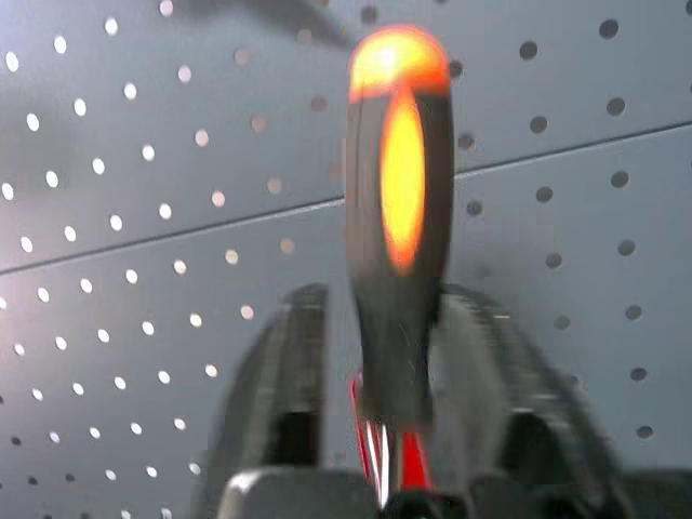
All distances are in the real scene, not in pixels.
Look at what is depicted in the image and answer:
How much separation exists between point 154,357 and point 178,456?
54mm

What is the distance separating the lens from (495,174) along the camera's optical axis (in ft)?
0.528

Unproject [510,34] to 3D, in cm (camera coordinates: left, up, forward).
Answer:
(-5.8, 8.0, 14.9)

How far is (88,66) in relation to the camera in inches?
7.07

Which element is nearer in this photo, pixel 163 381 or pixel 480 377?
pixel 480 377

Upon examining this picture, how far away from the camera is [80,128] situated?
0.187m

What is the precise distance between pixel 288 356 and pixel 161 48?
0.159 metres

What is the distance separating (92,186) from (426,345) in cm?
17.3

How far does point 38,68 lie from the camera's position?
184 millimetres

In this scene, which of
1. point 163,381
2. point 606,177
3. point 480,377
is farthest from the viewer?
point 163,381

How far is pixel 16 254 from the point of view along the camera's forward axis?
207 millimetres

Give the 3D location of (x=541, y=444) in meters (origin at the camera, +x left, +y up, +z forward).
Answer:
(-0.030, -0.029, 0.066)

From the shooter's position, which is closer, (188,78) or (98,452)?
(188,78)

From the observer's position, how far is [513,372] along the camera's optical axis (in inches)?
2.85

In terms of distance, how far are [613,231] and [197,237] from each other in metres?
0.170

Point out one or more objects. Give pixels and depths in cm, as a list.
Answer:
- screwdriver [397,215]: 8.8 cm
- pegboard [130,162]: 18.8 cm

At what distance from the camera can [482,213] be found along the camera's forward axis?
0.166 m

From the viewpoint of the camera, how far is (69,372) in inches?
8.51
